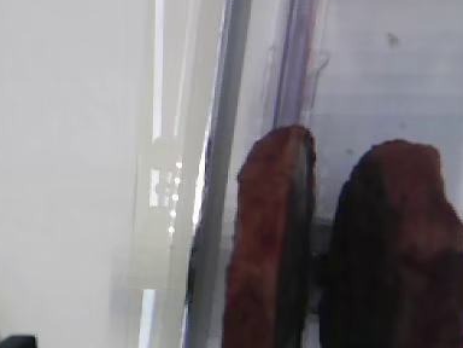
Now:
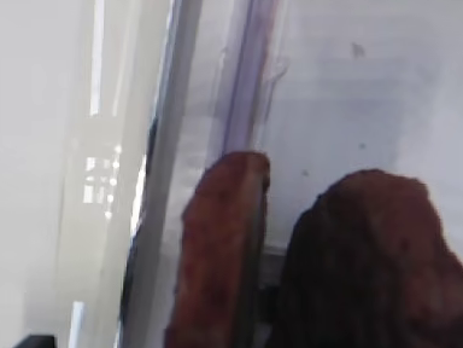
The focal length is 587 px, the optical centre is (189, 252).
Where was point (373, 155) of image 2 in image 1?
[412, 134]
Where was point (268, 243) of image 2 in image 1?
[319, 215]
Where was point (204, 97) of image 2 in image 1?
[255, 89]
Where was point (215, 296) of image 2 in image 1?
[265, 237]
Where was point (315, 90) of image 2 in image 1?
[355, 77]
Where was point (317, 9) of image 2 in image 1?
[354, 5]
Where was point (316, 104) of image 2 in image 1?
[357, 90]
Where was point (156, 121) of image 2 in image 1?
[214, 113]
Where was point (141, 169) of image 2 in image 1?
[202, 156]
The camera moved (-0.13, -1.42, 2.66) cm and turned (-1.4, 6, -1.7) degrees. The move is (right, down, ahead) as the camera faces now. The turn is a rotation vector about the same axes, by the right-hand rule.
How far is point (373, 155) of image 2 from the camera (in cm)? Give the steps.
Same point in image 1: (412, 134)
Lens distortion: small
Without the rotation = (412, 134) rotated by (1.4, -6, 1.7) degrees = (348, 129)
Parallax in y = 129 - 155 = -26 px
Pixels from centre = 129 - 252 = -123 px
Depth = (focal length * move down - pixels from centre * move ahead) / parallax = (587 * (-1.42) - (-123) * 2.66) / (-26) = (-833.54 - (-327.18)) / (-26) = -506.36 / (-26) = 19.5 cm
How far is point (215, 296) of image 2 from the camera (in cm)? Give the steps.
Same point in image 1: (265, 237)
Lens distortion: small
Without the rotation = (265, 237) rotated by (1.4, -6, 1.7) degrees = (204, 224)
Parallax in y = 224 - 296 = -72 px
Pixels from centre = 224 - 252 = -28 px
Depth = (focal length * move down - pixels from centre * move ahead) / parallax = (587 * (-1.42) - (-28) * 2.66) / (-72) = (-833.54 - (-74.48)) / (-72) = -759.06 / (-72) = 10.5 cm
